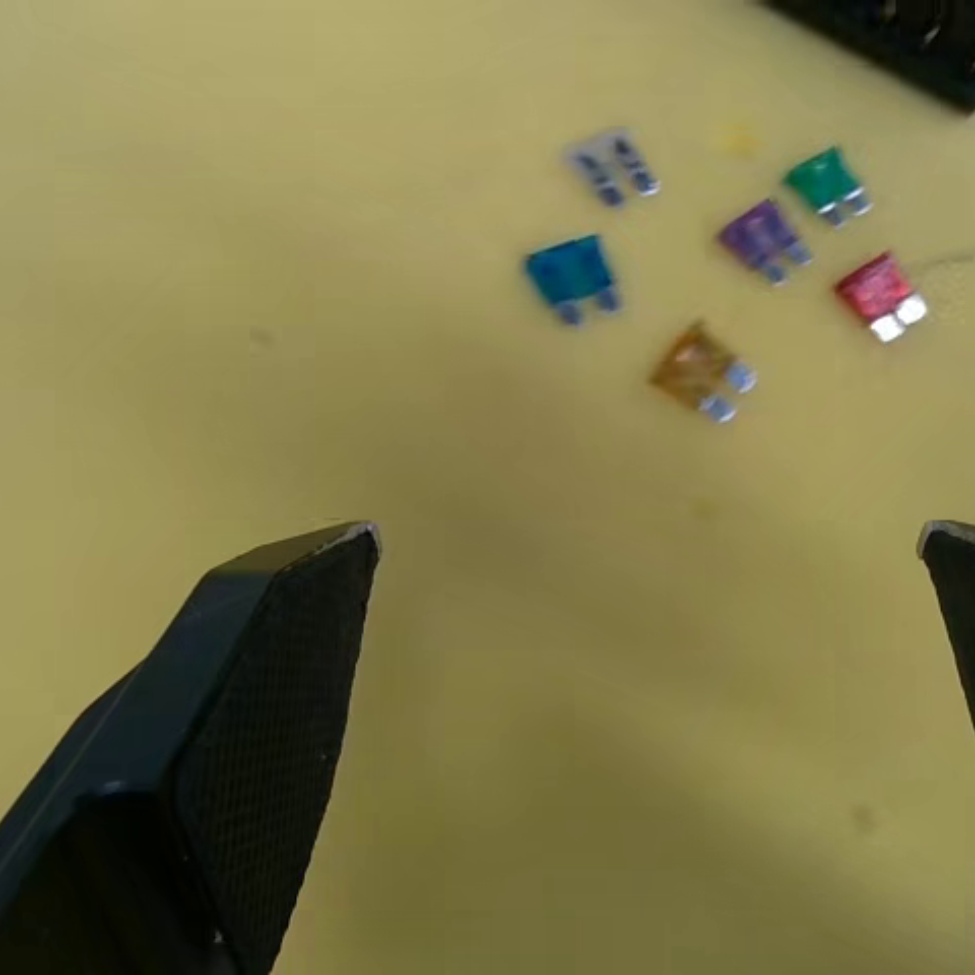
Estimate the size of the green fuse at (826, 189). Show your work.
Real size ≈ 1.8 cm
Endpoints: (809, 161), (845, 219)
Size in the image = √((845 − 809)² + (219 − 161)²) = 68 px
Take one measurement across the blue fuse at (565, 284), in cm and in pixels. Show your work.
Real size ≈ 1.7 cm
Endpoints: (540, 294), (607, 270)
Size in the image = √((607 − 540)² + (294 − 270)²) = 71 px
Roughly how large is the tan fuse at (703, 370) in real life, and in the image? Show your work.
Real size ≈ 1.8 cm
Endpoints: (671, 348), (737, 394)
Size in the image = √((737 − 671)² + (394 − 348)²) = 80 px
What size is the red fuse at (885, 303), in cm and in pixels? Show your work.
Real size ≈ 1.9 cm
Endpoints: (860, 269), (904, 329)
Size in the image = √((904 − 860)² + (329 − 269)²) = 74 px
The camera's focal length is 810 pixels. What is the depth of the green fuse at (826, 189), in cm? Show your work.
Depth = focal length × real size / size in the image = 810 × 1.8 / 68 = 21.4 cm
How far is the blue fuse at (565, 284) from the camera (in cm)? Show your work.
Depth = focal length × real size / size in the image = 810 × 1.7 / 71 = 19.4 cm
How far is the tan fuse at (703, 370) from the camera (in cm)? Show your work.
Depth = focal length × real size / size in the image = 810 × 1.8 / 80 = 18.2 cm
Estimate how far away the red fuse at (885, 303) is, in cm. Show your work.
Depth = focal length × real size / size in the image = 810 × 1.9 / 74 = 20.8 cm
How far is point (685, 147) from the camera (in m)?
0.211
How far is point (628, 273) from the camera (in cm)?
19.2
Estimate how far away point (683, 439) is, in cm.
17.6
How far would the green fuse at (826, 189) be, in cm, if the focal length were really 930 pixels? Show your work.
Depth = focal length × real size / size in the image = 930 × 1.8 / 68 = 24.6 cm
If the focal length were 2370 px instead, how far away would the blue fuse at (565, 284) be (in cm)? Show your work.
Depth = focal length × real size / size in the image = 2370 × 1.7 / 71 = 56.7 cm
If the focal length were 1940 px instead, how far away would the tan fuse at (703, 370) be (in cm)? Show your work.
Depth = focal length × real size / size in the image = 1940 × 1.8 / 80 = 43.6 cm
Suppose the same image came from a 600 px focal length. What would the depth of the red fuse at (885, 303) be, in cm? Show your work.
Depth = focal length × real size / size in the image = 600 × 1.9 / 74 = 15.4 cm
